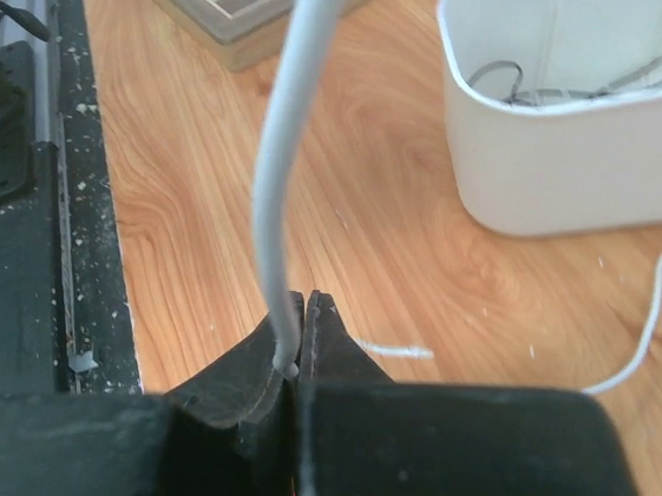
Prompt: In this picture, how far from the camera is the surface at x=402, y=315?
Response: 0.226 metres

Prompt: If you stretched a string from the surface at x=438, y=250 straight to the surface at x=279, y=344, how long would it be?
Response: 0.152 metres

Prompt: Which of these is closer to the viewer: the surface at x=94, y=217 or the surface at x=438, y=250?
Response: The surface at x=438, y=250

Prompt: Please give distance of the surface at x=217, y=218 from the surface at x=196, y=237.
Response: 0.016 metres

